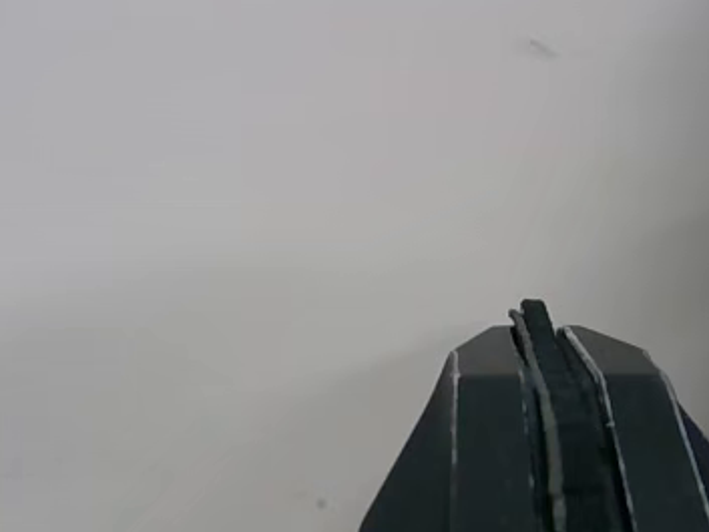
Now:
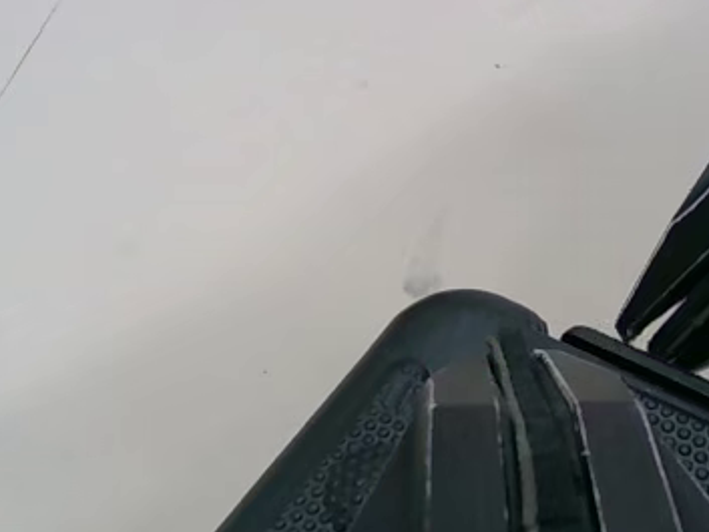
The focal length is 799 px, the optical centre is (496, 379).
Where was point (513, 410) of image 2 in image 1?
on the gripper
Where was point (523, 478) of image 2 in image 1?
on the gripper
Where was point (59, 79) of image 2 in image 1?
out of view
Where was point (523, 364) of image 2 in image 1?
on the gripper
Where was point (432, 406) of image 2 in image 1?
on the gripper
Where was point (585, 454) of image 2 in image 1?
on the gripper
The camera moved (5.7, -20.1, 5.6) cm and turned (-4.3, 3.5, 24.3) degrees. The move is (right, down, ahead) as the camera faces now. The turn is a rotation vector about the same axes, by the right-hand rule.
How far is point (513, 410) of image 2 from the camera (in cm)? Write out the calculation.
Same point in image 1: it moves with the camera, so can't triangulate
Depth by eye ≈ 7.4 cm
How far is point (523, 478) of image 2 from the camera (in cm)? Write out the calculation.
Same point in image 1: it moves with the camera, so can't triangulate
Depth by eye ≈ 6.6 cm
